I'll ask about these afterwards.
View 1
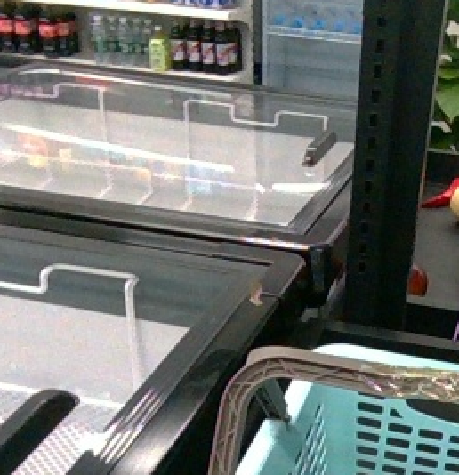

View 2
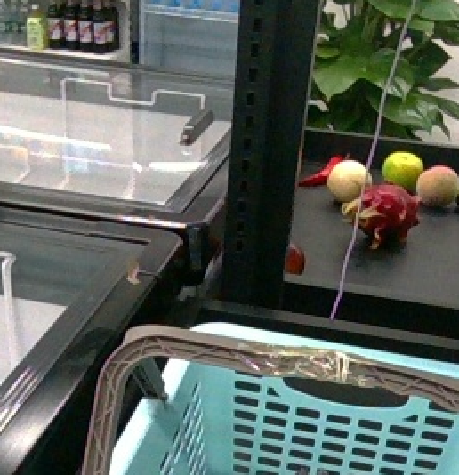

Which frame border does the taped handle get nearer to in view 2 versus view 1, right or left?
left

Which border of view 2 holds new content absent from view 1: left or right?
right

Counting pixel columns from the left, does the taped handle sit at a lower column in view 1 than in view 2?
no

